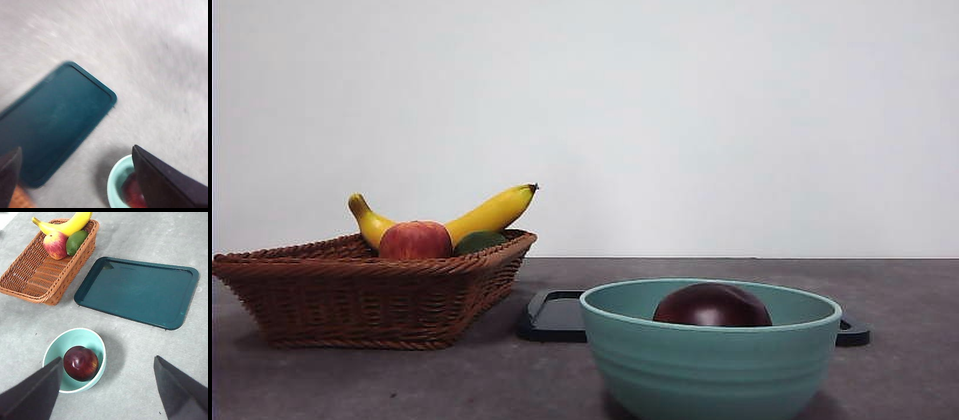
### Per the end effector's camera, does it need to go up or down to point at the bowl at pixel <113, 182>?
Down, in its own frame.

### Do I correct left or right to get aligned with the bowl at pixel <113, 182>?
Hmm, right.

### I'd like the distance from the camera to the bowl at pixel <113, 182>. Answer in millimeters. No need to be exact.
Around 362 millimeters.

